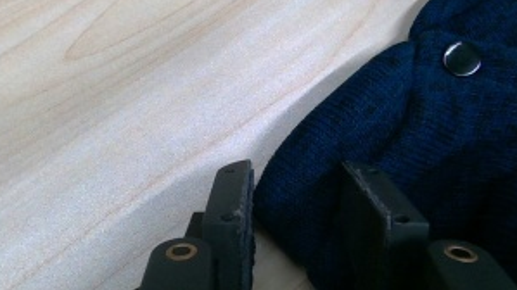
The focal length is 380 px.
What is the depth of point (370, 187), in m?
0.081
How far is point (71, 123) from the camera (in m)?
0.114
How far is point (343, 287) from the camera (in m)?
0.093
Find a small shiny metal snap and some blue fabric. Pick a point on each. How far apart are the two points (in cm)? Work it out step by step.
Small shiny metal snap: pixel (462, 57), depth ≈ 10.7 cm
Blue fabric: pixel (500, 144), depth ≈ 9.8 cm
Difference across the image ≈ 2.6 cm
Depth difference = 10.7 - 9.8 = 0.9 cm
Distance = sqrt(difference across the image^2 + depth difference^2) = sqrt(2.6^2 + 0.9^2) = 2.8 cm
